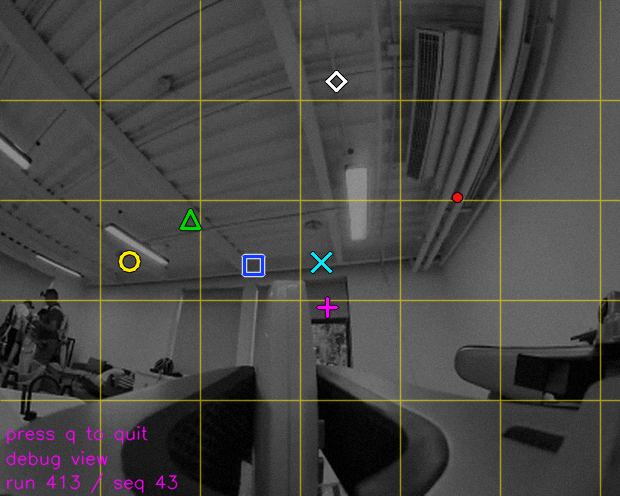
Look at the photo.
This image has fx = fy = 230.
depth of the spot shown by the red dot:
237 centimeters.
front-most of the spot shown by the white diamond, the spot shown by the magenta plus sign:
The spot shown by the white diamond.
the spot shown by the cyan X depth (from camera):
420 centimeters.
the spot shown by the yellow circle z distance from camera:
426 centimeters.
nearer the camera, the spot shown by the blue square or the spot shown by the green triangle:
The spot shown by the green triangle.
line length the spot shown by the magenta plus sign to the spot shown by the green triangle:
287 centimeters.
